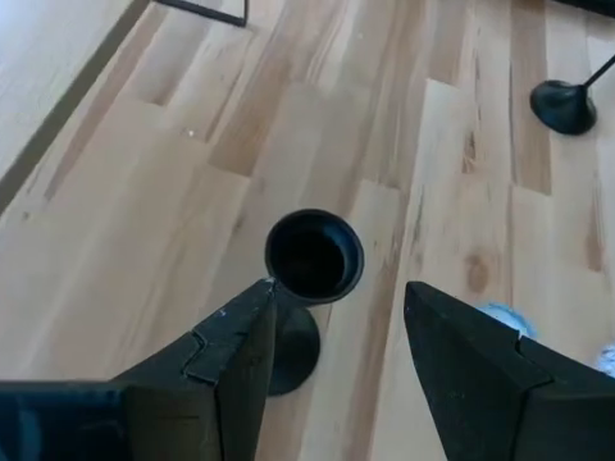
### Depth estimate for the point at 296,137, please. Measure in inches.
roughly 14.4 inches

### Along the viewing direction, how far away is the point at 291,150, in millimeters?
roughly 360 millimeters

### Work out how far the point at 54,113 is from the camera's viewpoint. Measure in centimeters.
roughly 17.4 centimeters

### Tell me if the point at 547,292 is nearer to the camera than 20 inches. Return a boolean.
true

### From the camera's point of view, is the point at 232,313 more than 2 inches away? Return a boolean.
true

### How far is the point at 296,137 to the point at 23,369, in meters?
roughly 0.263 meters

